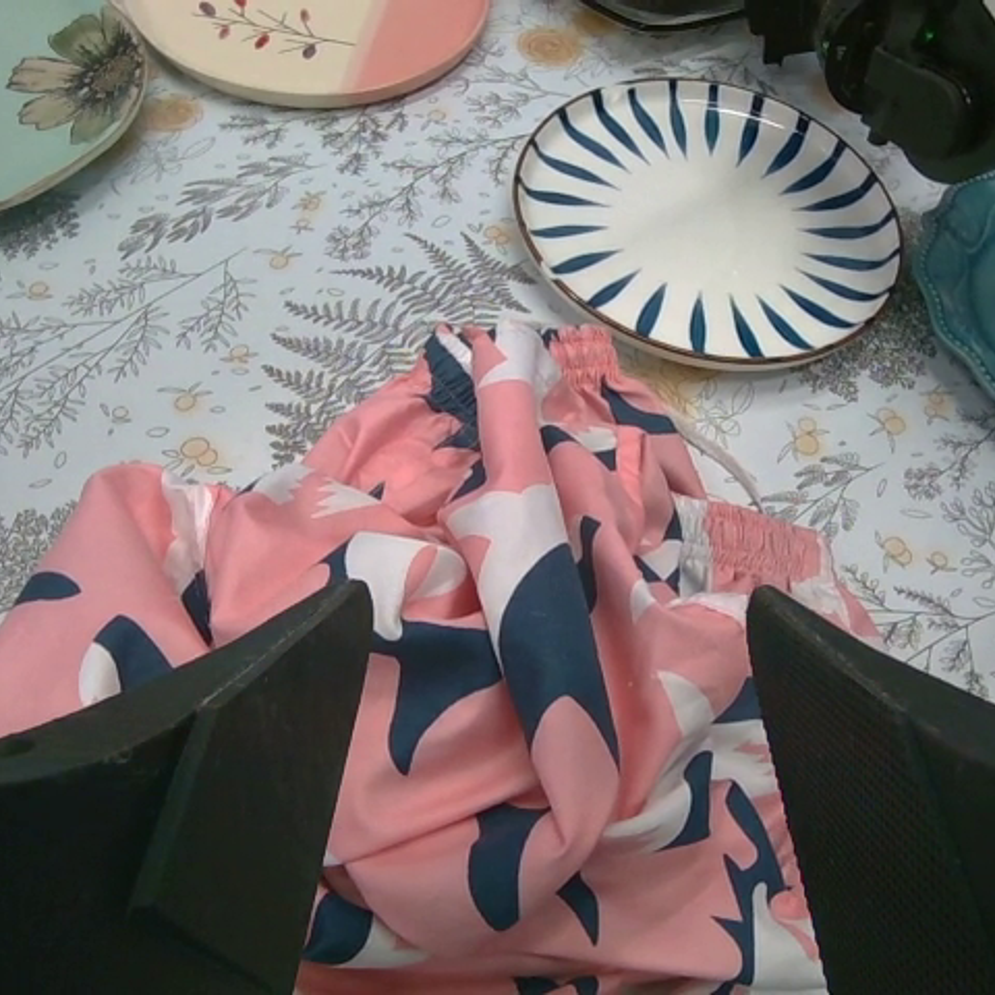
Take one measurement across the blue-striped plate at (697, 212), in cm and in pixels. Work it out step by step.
Real size ~ 20.0 cm
Edge pixels: (528, 144), (885, 300)
Size in pixels = sqrt((885 - 528)**2 + (300 - 144)**2) = 390 px
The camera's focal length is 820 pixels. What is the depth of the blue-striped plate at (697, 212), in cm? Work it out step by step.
Distance = focal length * real size / size in pixels = 820 * 20.0 / 390 = 42.1 cm
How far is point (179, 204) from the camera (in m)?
0.40
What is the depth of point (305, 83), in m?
0.44
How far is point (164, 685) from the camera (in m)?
0.10
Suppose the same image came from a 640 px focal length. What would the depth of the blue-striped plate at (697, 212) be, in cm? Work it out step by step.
Distance = focal length * real size / size in pixels = 640 * 20.0 / 390 = 32.8 cm
